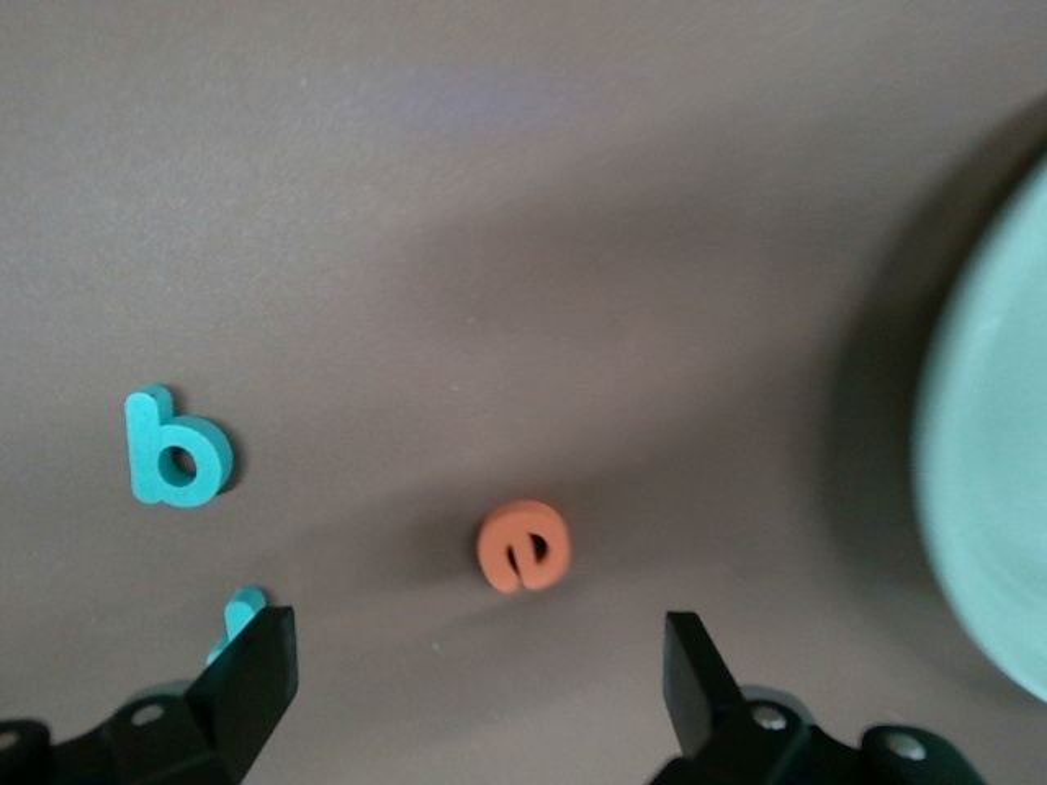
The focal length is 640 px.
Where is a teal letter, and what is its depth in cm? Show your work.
Pixel: (157, 432)
Edges: (130, 450), (227, 441)
Size in the image = √((227 − 130)² + (450 − 441)²) = 97 px
Real size ≈ 2.5 cm
Distance from the camera = focal length × real size / size in the image = 640 × 2.5 / 97 = 16.5 cm
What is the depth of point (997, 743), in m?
0.207
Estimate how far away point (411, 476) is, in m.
0.179
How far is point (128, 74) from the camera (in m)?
0.149
